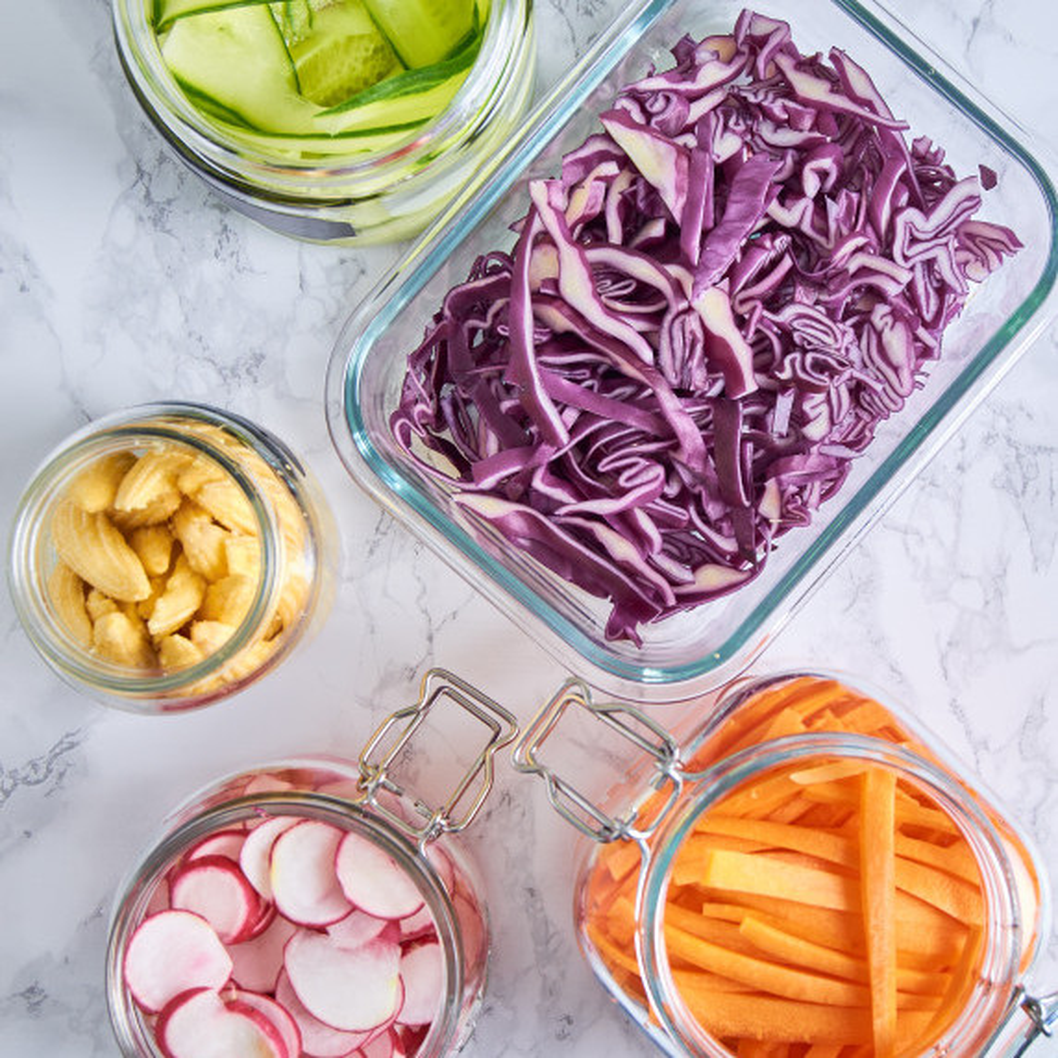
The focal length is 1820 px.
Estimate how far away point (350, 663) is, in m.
0.519
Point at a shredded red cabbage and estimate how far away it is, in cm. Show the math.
Position in the image: (698, 322)
Edge pixels: (504, 533), (886, 106)
Size in pixels = √((886 − 504)² + (533 − 106)²) = 573 px
True size ≈ 14.1 cm
Depth = focal length × true size / size in pixels = 1820 × 14.1 / 573 = 44.8 cm
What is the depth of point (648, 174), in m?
0.440
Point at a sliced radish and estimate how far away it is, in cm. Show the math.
Position in the image: (344, 981)
Edge pixels: (285, 955), (400, 1003)
Size in pixels = √((400 − 285)² + (1003 − 955)²) = 125 px
True size ≈ 3.2 cm
Depth = focal length × true size / size in pixels = 1820 × 3.2 / 125 = 46.6 cm
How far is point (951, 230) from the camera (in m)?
0.453
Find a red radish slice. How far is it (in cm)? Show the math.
Position in the image: (217, 1029)
Edge pixels: (158, 1020), (296, 1053)
Size in pixels = √((296 − 158)² + (1053 − 1020)²) = 142 px
True size ≈ 3.7 cm
Depth = focal length × true size / size in pixels = 1820 × 3.7 / 142 = 47.4 cm
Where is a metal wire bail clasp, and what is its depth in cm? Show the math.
Position in the image: (400, 740)
Edge pixels: (394, 825), (476, 688)
Size in pixels = √((476 − 394)² + (825 − 688)²) = 160 px
True size ≈ 4.3 cm
Depth = focal length × true size / size in pixels = 1820 × 4.3 / 160 = 48.9 cm
